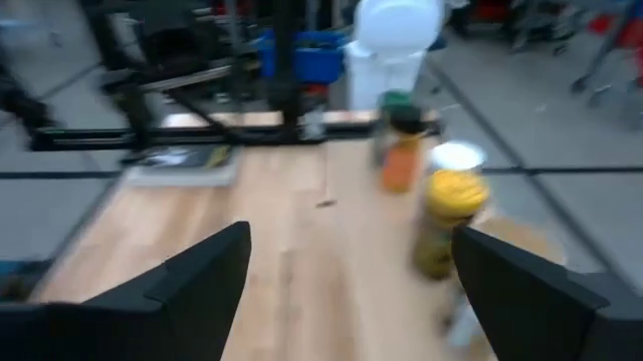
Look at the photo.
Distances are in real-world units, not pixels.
line length the spot at pixel x=395, y=172 to the spot at pixel x=567, y=172: 2142 mm
the spot at pixel x=345, y=124 depth: 864 mm
the spot at pixel x=446, y=51 vs the spot at pixel x=567, y=172 closest: the spot at pixel x=567, y=172
